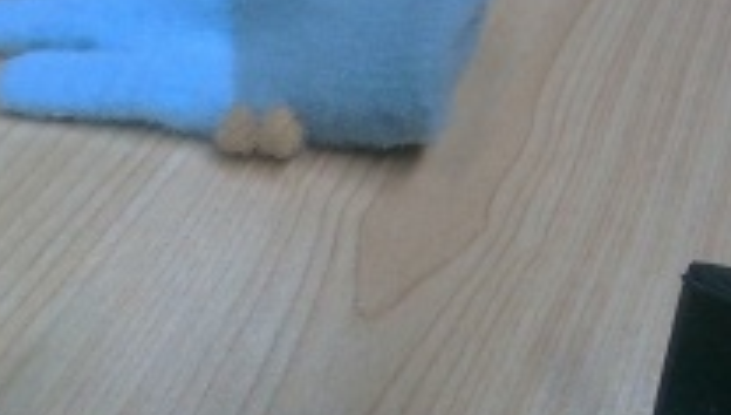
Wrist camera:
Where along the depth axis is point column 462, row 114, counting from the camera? 18.0 cm
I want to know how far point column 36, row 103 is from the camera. 16.9 cm
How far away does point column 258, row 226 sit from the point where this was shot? 15.3 cm
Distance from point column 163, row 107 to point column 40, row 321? 5.7 cm
